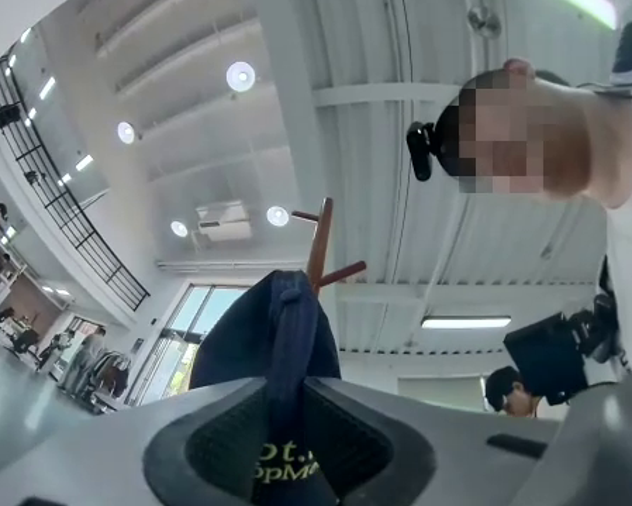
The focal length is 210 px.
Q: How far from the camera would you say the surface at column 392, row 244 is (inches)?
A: approx. 86.7 inches
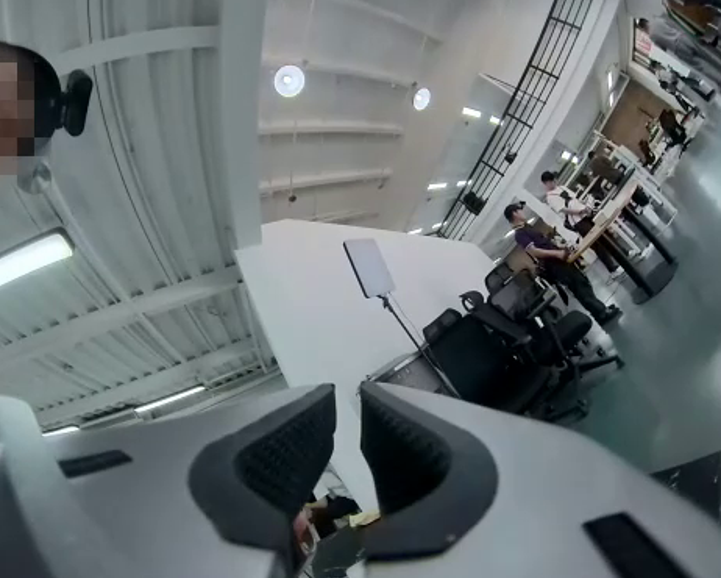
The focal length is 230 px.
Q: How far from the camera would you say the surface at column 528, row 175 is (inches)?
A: approx. 167.6 inches
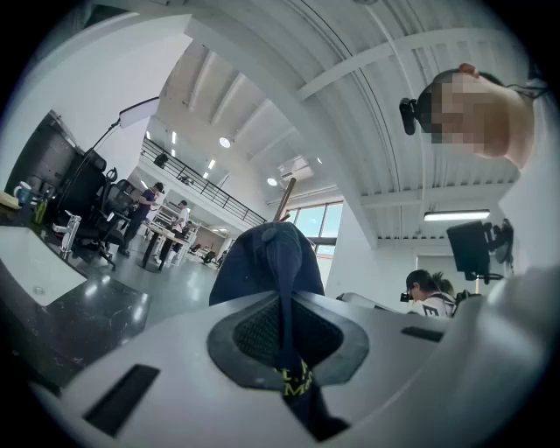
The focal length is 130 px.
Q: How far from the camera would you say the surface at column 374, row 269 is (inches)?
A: approx. 125.8 inches
